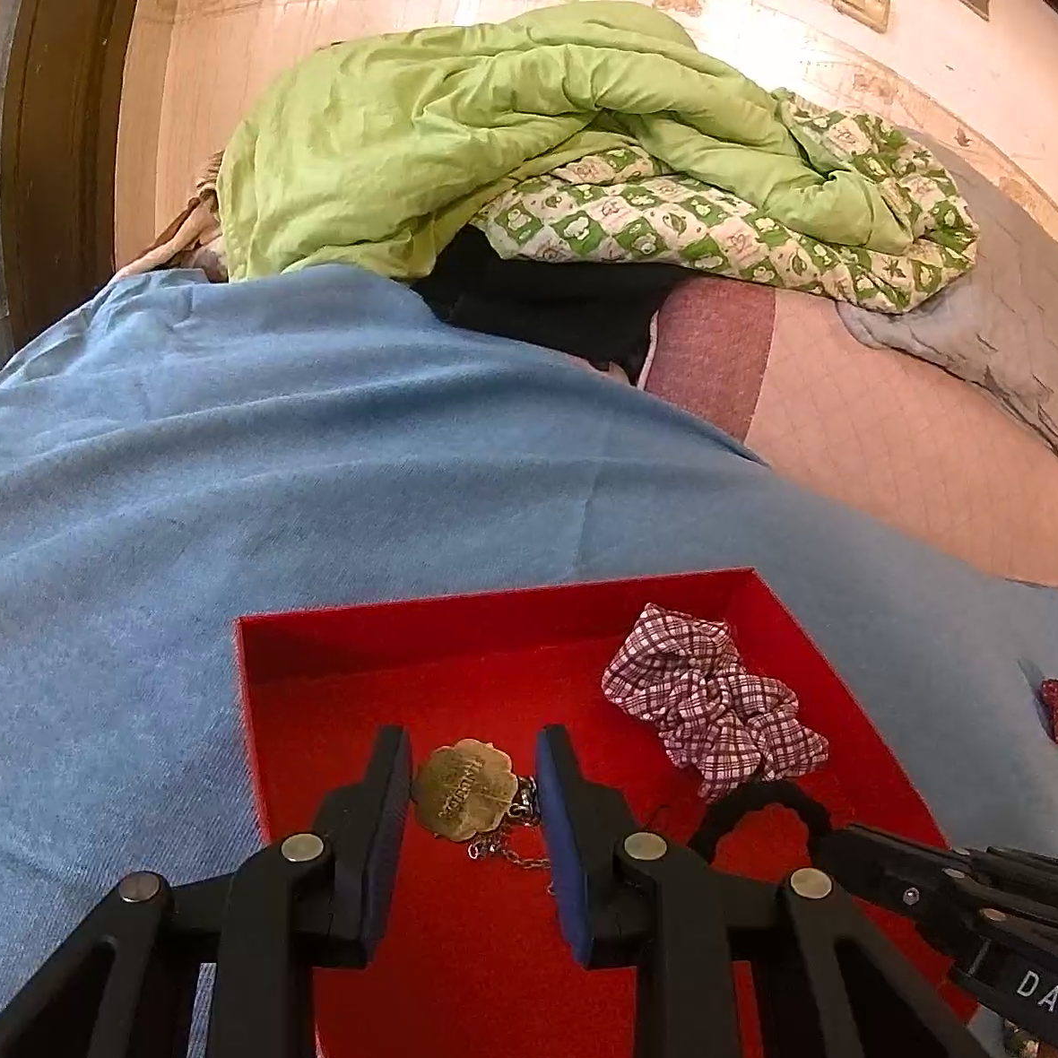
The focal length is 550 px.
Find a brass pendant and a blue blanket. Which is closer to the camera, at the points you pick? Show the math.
Brass pendant: pixel (466, 786), depth: about 11.6 cm
Blue blanket: pixel (346, 446), depth: about 29.5 cm
Compare the depths: 11.6 < 29.5
Closer: brass pendant
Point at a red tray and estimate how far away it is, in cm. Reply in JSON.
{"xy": [476, 1045], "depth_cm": 11.5}
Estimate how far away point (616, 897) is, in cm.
7.2
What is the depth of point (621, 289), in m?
0.470
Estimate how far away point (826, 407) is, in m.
0.452
